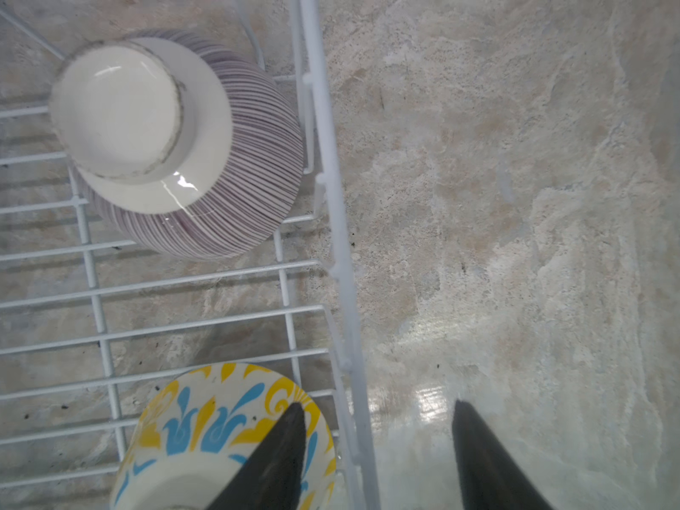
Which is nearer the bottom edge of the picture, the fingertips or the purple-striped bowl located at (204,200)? the fingertips
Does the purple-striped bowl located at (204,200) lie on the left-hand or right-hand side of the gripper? left
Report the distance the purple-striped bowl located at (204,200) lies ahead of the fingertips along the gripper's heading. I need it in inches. 2.6
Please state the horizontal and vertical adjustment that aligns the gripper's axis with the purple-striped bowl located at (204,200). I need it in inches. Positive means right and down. (-3.0, -2.0)
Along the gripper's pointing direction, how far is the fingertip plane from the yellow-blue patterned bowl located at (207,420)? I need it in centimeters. 3.2
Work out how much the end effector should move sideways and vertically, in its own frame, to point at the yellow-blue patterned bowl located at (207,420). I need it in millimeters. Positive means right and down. (-84, 45)
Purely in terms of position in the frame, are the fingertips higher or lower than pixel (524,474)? higher
